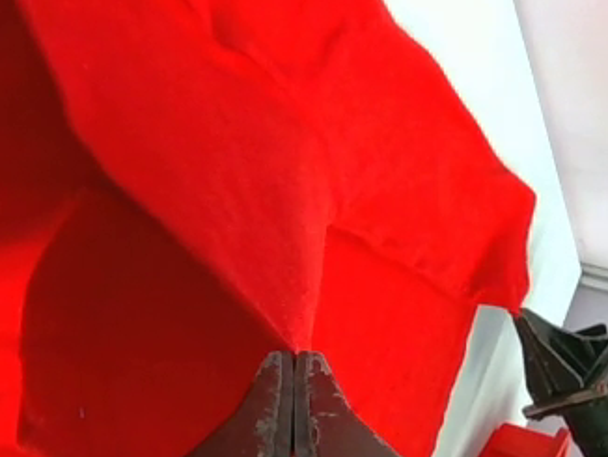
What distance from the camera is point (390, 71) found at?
410mm

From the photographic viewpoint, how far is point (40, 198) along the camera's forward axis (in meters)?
0.238

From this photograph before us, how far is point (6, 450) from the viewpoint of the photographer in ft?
0.793

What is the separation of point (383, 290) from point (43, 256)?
27.3 centimetres

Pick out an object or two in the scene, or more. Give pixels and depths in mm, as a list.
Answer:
- cloth (165, 165): 265 mm

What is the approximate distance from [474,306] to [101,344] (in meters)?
0.442

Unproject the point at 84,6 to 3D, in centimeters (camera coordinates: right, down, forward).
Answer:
(-7.1, -7.1, 23.5)

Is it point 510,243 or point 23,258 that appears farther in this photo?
point 510,243

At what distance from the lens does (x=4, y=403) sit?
240 mm

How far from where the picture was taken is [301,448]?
0.092m

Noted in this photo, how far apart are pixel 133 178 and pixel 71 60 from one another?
0.044 m

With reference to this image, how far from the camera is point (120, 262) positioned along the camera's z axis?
0.853 feet

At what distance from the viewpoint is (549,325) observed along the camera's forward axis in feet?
2.164

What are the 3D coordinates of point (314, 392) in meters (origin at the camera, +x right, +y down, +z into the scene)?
(0.002, 0.026, 0.114)

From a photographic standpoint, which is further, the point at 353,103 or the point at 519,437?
the point at 519,437

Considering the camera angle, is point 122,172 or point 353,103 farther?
point 353,103

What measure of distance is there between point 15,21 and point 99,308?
0.100 meters

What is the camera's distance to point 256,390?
11.6 centimetres
